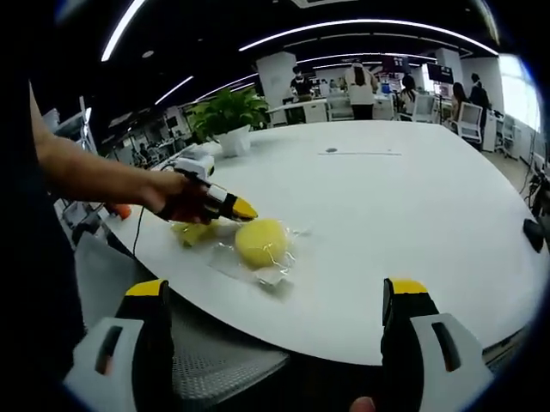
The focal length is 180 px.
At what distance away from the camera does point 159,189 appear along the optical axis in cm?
25.9

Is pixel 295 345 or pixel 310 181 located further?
pixel 310 181

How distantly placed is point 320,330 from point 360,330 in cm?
4.7

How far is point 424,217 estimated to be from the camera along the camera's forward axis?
248mm

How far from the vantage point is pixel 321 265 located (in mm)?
244

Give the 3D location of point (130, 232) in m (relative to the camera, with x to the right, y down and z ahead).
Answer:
(-0.525, 0.106, 0.487)

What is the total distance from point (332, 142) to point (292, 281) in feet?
2.012

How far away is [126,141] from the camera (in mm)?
4192

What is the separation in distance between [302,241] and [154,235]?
41.7 cm

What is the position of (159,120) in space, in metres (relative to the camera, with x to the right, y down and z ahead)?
(-3.841, -2.700, 4.581)

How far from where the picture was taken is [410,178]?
35.6 cm

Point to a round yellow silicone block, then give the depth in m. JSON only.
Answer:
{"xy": [260, 241], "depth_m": 0.262}

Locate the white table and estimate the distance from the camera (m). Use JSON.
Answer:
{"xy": [413, 215], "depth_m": 0.262}

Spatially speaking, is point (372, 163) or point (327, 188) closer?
point (327, 188)

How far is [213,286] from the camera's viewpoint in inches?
10.00

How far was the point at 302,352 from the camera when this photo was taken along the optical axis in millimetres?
147

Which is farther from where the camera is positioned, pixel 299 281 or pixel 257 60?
pixel 257 60

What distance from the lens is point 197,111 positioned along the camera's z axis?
69.0cm

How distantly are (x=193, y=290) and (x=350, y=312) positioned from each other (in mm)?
238
